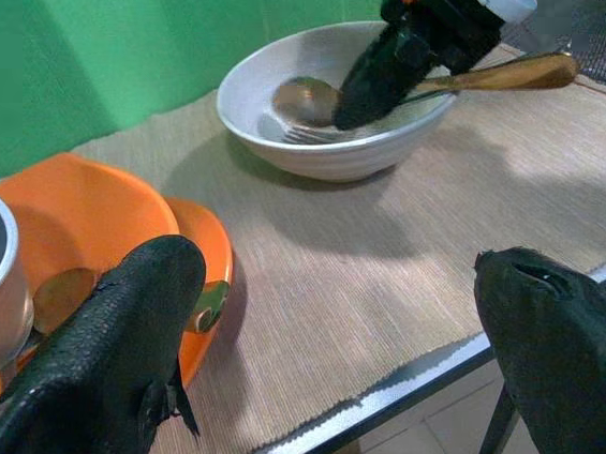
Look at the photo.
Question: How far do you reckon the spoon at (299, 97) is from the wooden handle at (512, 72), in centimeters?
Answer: 16.1

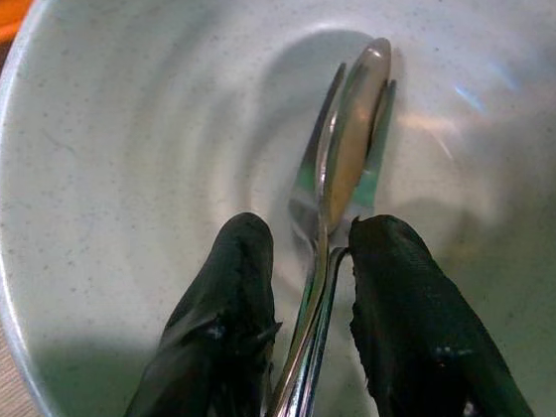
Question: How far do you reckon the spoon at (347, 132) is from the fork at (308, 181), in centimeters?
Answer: 2.0

